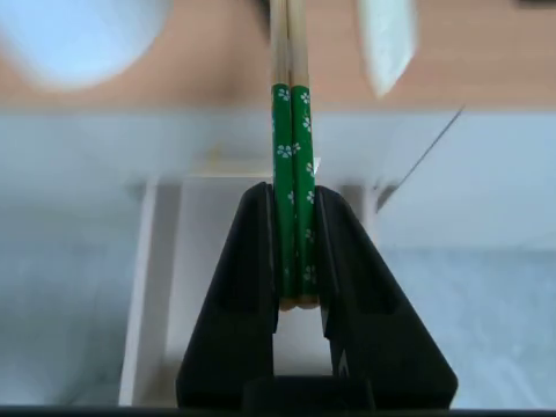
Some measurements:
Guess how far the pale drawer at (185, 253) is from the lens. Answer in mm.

Roughly 673 mm.

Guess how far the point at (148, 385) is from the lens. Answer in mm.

Roughly 548 mm.

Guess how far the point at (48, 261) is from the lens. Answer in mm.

Roughly 1046 mm.

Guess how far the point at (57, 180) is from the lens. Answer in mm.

Roughly 552 mm.

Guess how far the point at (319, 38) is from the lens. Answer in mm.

Roughly 330 mm.

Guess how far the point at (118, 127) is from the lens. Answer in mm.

Roughly 392 mm.

